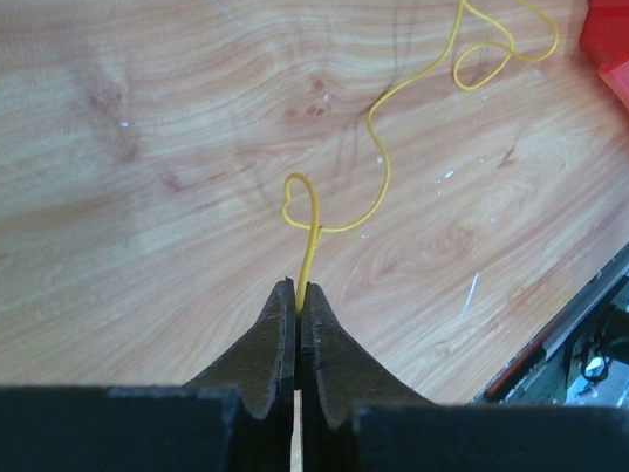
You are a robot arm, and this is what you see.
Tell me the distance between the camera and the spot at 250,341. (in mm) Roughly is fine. 98 mm
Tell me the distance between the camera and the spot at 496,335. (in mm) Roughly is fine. 428 mm
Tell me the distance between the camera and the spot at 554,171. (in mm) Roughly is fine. 427 mm
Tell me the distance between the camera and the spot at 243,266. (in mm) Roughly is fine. 212 mm
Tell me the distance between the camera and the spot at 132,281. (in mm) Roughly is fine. 177 mm
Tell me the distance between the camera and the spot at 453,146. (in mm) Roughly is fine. 305 mm
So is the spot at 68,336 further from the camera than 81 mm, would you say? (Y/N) Y
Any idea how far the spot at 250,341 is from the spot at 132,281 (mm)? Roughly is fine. 95 mm
